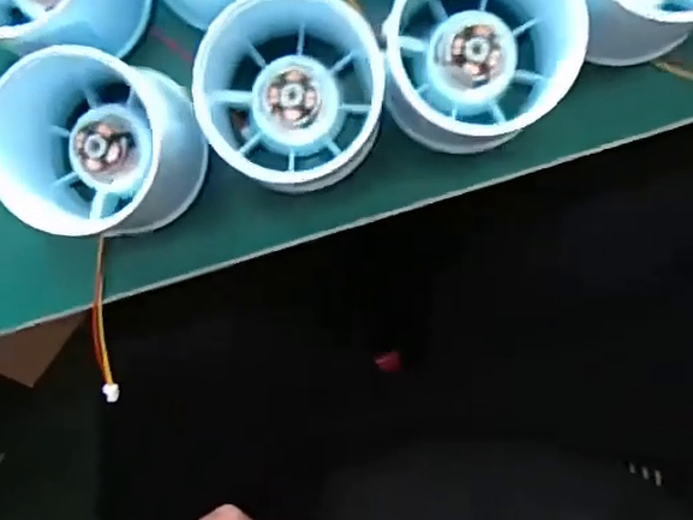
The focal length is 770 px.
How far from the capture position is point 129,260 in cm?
26.4

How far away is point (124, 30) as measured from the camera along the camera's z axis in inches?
9.68

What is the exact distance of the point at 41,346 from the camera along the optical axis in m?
0.935

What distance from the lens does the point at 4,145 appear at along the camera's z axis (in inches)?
8.51
